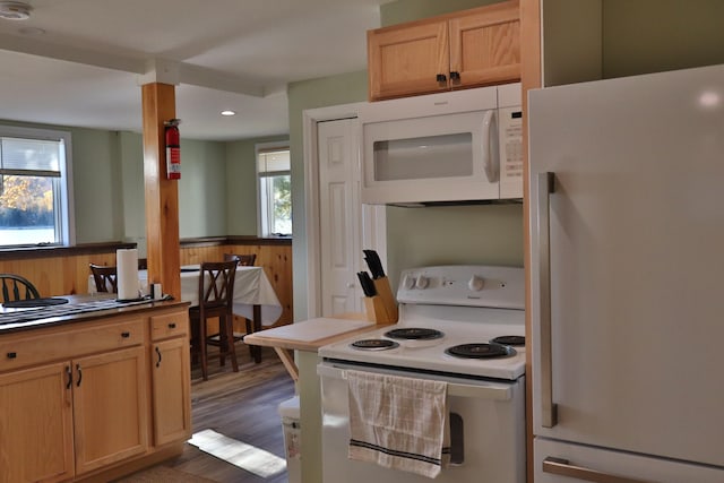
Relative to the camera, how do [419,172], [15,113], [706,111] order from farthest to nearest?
[15,113] → [419,172] → [706,111]

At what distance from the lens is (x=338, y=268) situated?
4.36m

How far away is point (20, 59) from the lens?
11.7 ft

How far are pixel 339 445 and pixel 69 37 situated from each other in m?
2.56

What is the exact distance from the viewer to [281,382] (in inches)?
202

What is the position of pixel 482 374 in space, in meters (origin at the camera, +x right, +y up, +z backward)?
(0.35, -0.39, -1.87)

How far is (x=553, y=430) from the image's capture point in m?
1.71

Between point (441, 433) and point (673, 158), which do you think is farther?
point (441, 433)

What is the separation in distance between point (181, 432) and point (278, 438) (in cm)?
60

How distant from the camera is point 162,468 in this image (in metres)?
3.45

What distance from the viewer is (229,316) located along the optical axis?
18.2 feet

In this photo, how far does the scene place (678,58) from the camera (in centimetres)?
203

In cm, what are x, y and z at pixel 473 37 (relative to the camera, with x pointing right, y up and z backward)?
(42, 76, -240)

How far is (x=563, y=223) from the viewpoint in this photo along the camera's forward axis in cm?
166

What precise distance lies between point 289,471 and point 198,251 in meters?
4.66

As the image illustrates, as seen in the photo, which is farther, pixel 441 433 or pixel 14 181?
pixel 14 181

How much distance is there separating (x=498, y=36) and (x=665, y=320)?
1.27 m

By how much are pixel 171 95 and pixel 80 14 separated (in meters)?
0.88

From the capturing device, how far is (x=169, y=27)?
319 cm

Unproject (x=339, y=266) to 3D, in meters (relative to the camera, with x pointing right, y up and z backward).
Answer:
(-0.15, -0.17, -4.36)

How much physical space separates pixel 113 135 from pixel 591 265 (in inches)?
226

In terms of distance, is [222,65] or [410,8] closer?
[410,8]

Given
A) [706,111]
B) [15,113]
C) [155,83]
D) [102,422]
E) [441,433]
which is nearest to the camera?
[706,111]
